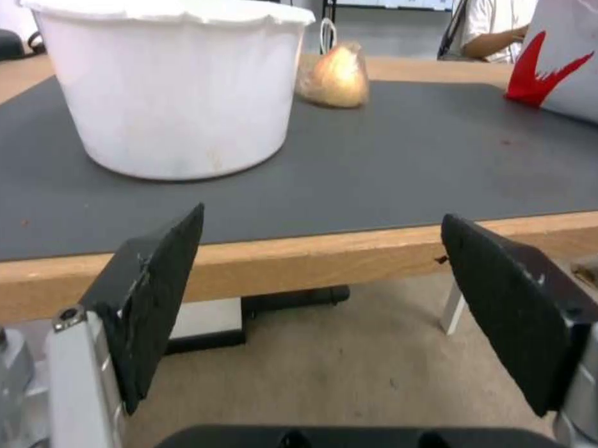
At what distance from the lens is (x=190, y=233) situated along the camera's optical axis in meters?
0.12

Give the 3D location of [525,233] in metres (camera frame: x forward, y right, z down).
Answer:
(0.259, 0.189, 0.006)

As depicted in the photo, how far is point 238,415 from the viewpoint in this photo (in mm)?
942

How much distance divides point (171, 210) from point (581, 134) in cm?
52.6

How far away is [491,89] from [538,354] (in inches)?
25.43

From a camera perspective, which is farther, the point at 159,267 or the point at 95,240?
the point at 95,240

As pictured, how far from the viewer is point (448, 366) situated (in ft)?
3.67

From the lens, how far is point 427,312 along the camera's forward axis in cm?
131.3

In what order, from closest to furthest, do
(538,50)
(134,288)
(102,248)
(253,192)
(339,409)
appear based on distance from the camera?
(134,288)
(102,248)
(253,192)
(538,50)
(339,409)

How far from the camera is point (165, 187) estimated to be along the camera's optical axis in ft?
0.84

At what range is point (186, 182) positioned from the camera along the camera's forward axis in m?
0.27

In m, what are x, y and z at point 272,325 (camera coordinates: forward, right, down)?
(1.194, -0.101, 0.291)

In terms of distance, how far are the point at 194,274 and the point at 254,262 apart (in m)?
0.04

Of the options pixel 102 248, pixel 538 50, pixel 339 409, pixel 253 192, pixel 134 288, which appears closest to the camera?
pixel 134 288

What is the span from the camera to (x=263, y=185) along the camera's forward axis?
272mm

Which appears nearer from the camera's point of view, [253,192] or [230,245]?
[230,245]

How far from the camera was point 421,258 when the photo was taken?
247 mm

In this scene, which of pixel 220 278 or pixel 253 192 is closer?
pixel 220 278

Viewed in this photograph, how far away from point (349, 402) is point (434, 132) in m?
0.79

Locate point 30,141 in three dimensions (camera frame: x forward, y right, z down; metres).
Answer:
(0.296, -0.259, -0.060)

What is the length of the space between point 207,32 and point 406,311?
49.95 inches

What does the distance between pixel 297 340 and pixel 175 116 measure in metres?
1.00

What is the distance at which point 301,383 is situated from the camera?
102.9cm
